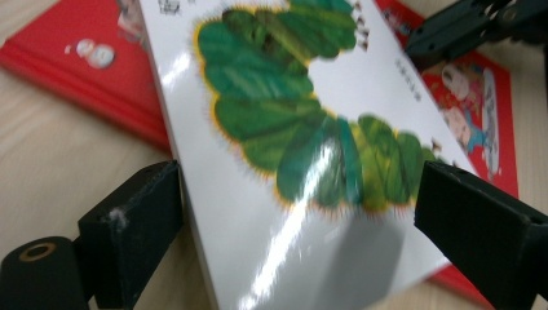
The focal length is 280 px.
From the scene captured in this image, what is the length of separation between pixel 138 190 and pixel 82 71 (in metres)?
0.067

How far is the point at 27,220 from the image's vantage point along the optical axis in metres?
0.090

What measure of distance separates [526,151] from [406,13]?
0.128 metres

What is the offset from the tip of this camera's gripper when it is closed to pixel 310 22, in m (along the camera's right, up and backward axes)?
(0.007, 0.068, -0.017)

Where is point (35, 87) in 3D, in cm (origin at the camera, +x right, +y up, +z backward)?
(-9.0, 2.6, -10.5)

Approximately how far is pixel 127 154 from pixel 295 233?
7.1cm

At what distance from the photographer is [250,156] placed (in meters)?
0.089

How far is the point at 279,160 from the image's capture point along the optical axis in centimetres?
9.2

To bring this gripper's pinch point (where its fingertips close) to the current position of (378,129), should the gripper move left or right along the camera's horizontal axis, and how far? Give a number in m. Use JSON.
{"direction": "right", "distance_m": 0.031}

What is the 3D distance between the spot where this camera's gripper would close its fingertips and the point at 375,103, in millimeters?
44

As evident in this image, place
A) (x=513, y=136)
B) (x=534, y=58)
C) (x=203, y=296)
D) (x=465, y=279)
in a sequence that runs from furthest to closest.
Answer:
(x=534, y=58)
(x=513, y=136)
(x=465, y=279)
(x=203, y=296)

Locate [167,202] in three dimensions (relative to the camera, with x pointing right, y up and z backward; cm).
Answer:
(-2.9, -1.3, -7.8)

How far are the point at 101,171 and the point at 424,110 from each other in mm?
144

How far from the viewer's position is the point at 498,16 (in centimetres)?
13.9

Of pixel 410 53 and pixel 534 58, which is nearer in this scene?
pixel 410 53

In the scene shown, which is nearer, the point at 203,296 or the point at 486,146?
the point at 203,296

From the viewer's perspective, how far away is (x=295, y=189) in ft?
0.294

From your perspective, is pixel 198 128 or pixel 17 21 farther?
pixel 17 21

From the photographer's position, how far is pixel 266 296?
0.076 meters

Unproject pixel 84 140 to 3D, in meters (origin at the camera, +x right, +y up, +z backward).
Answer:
(-0.071, 0.005, -0.104)

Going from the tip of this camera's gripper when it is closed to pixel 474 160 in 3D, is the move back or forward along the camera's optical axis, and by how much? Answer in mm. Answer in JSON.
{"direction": "forward", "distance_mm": 45}

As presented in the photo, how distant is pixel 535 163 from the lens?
0.192 metres

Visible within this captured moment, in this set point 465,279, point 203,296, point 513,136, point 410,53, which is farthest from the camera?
point 513,136

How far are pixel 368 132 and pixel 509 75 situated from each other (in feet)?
0.587

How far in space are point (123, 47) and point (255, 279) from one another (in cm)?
10.2

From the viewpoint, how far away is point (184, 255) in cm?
10.1

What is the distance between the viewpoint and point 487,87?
0.628 ft
